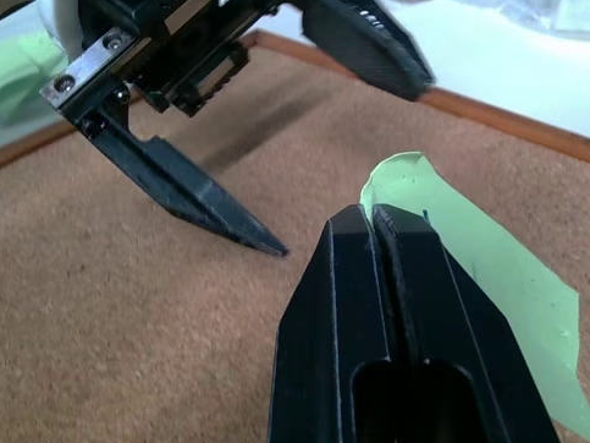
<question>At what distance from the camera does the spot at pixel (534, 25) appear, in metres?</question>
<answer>Its depth is about 0.355 metres.</answer>
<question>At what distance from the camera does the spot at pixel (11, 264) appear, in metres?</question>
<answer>Its depth is about 0.214 metres.</answer>
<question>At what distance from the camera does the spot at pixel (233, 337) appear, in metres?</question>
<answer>Its depth is about 0.177 metres.</answer>
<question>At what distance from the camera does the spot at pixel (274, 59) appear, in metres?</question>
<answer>Its depth is about 0.341 metres.</answer>
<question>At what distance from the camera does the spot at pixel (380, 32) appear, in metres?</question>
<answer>Its depth is about 0.153 metres.</answer>
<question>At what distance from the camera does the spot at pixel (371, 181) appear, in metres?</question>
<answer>Its depth is about 0.126 metres.</answer>
